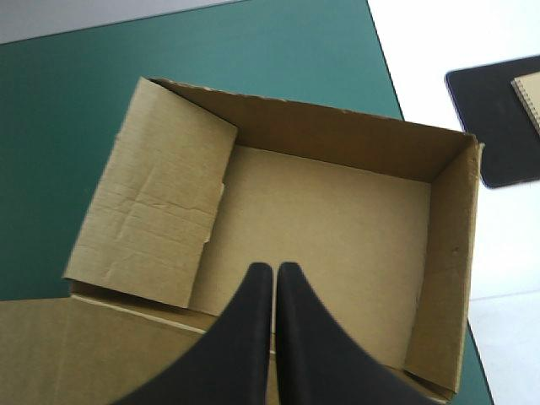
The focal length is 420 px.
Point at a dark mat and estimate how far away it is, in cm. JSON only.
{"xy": [494, 117], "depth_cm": 46.8}
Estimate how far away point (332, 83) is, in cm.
48.0
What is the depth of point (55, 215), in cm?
45.3
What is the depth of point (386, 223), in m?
0.419
